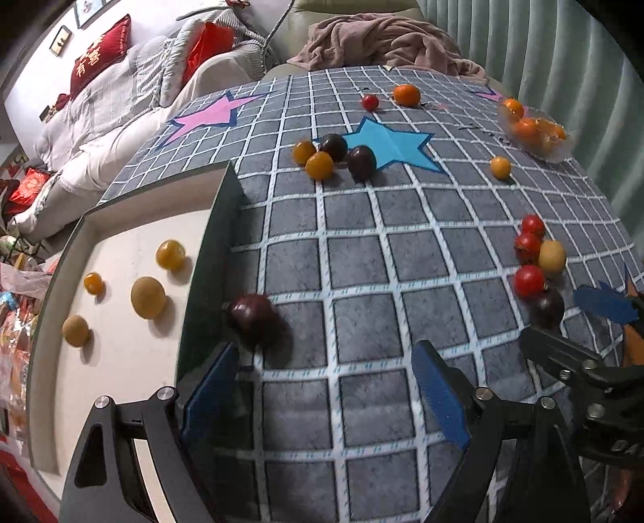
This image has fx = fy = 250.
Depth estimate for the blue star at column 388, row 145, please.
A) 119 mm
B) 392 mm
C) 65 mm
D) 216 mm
D) 216 mm
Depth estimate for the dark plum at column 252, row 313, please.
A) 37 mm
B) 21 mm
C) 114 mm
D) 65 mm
C) 114 mm
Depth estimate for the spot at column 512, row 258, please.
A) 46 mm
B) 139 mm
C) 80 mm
B) 139 mm
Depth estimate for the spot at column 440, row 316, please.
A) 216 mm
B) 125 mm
B) 125 mm
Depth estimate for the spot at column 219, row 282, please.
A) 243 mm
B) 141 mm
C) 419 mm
B) 141 mm
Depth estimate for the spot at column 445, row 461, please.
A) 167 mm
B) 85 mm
B) 85 mm
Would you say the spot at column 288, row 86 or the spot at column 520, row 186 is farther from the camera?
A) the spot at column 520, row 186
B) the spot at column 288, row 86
B) the spot at column 288, row 86
